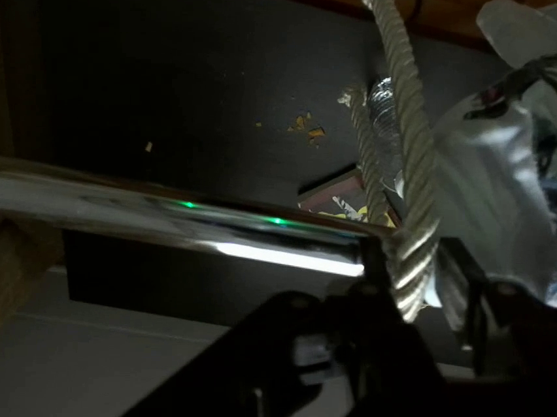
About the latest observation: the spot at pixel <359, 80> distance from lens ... 0.579 m
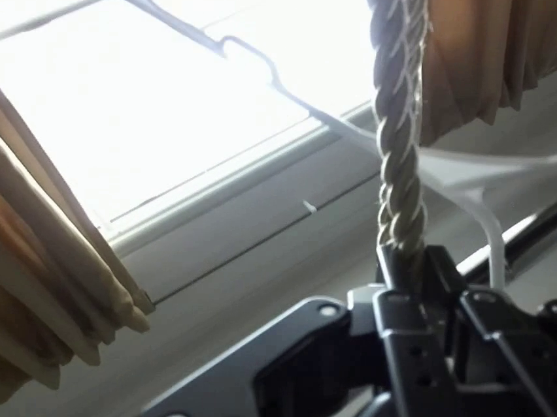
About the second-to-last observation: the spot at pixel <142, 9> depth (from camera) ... 0.563 m
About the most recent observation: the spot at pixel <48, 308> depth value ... 0.954 m
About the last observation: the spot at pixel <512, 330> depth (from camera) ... 0.099 m
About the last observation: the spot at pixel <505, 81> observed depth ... 1.222 m
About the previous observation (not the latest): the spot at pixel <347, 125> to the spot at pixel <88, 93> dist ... 0.331 m
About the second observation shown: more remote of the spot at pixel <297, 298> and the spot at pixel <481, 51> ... the spot at pixel <297, 298>
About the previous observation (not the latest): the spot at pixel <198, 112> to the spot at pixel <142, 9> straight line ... 0.134 m
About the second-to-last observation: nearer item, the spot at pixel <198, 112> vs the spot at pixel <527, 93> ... the spot at pixel <527, 93>
